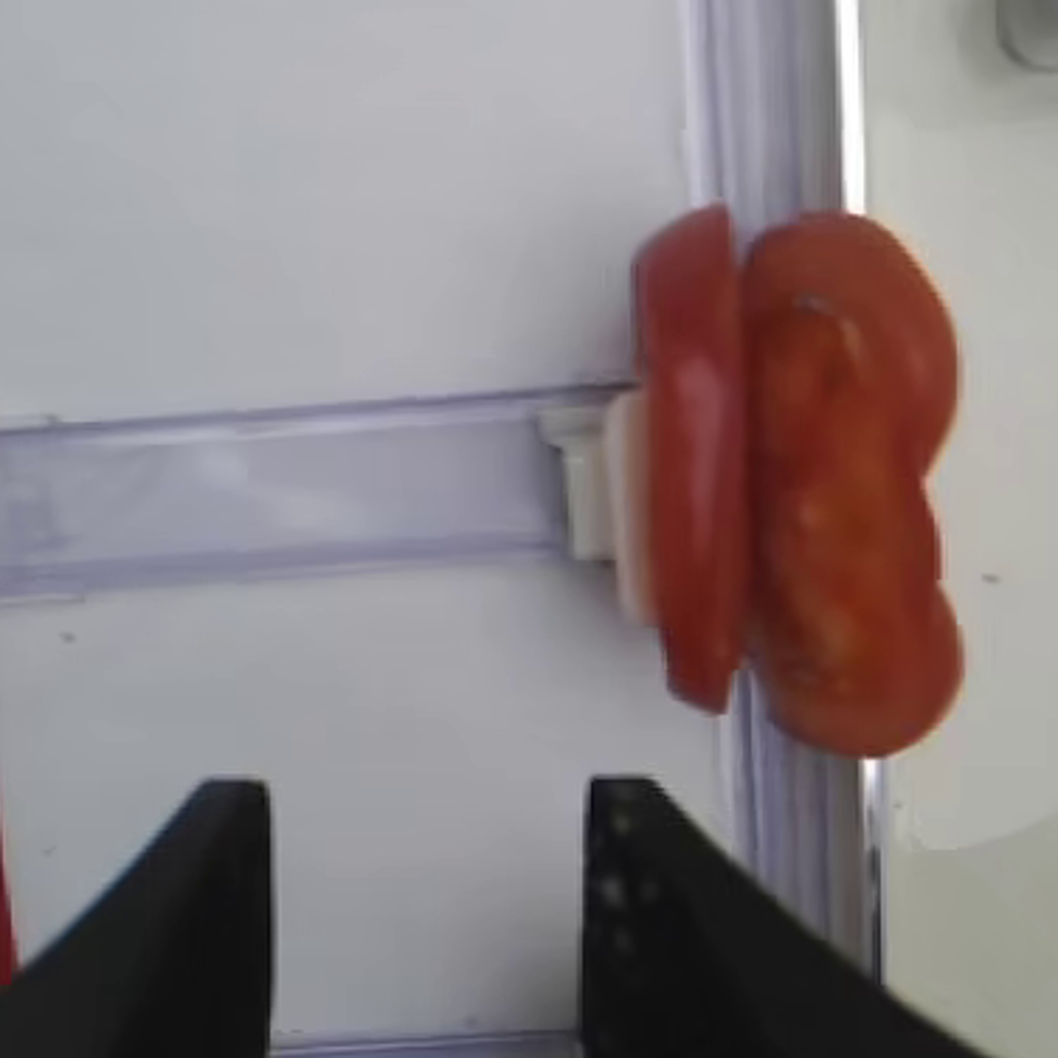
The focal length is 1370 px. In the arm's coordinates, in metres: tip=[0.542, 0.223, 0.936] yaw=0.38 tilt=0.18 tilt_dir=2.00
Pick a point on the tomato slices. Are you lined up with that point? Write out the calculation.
Tomato slices: at (797, 499)
Spot straight below the gripper: (424, 542)
Offset right in the picture ≈ 0.062 m
Offset up in the picture ≈ 0.015 m
Picture right, in the arm's axes = (cos(yaw), sin(yaw)) = (cos(0.38), sin(0.38)) = (0.929, 0.371)
Picture up, in the arm's axes = (-sin(yaw), cos(yaw)) = (-0.371, 0.929)
Move = offset right * picture right + offset up * picture up = 0.062 * (0.929, 0.371) + 0.015 * (-0.371, 0.929) = (0.052, 0.037) m
Target = tip + move = (0.542, 0.223) + (0.052, 0.037) = (0.594, 0.260) m
Length of the move = sqrt(0.052^2 + 0.037^2) = 0.064 m
Lined up (within 0.02 m)? 0.064 >= 0.02, so no
